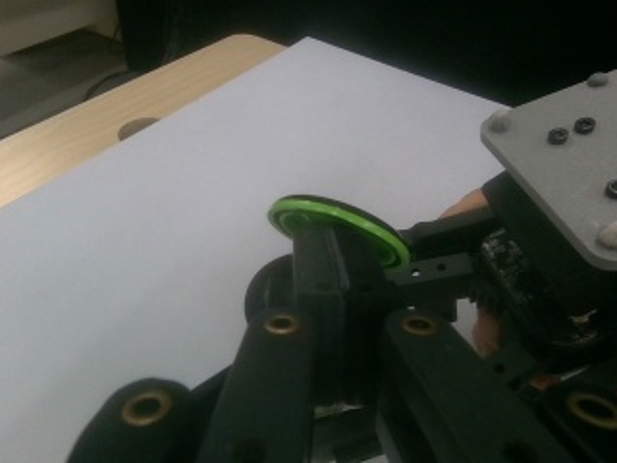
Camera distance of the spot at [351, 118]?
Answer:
39.5 cm
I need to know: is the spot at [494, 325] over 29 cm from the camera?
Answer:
no
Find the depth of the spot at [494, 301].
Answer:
15.4 cm
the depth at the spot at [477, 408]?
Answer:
5.5 cm
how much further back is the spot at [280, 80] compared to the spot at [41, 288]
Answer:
20.4 cm
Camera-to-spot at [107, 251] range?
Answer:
25.0 cm
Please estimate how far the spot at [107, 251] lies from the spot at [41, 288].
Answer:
4.1 cm
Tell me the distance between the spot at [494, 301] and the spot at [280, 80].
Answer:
34.5 cm
